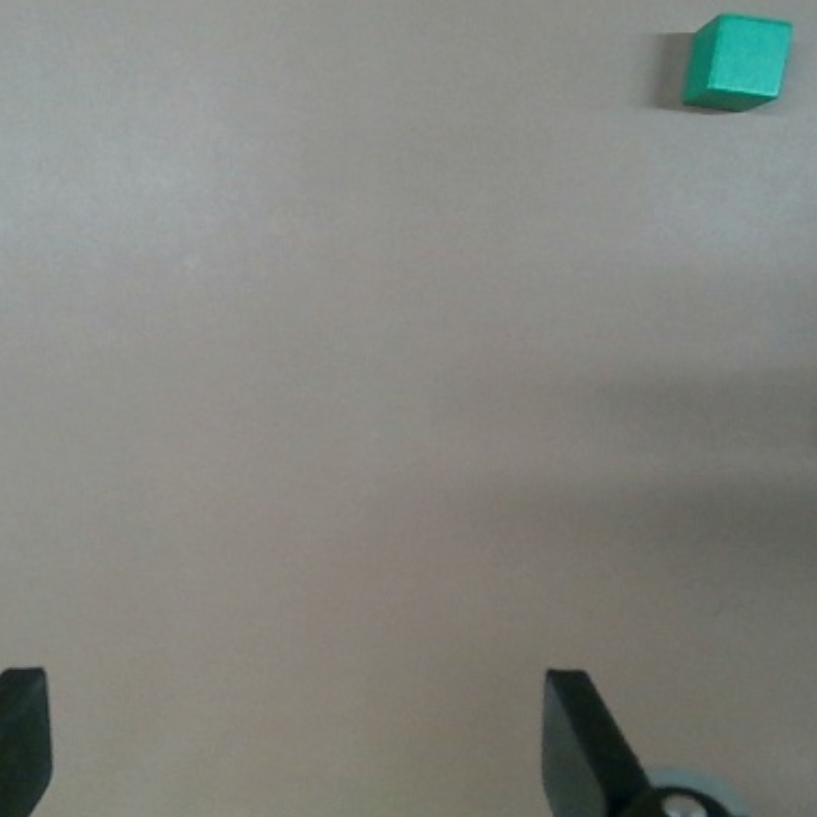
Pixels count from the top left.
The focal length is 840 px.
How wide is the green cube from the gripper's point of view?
6.0 cm.
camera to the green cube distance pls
55.4 cm.
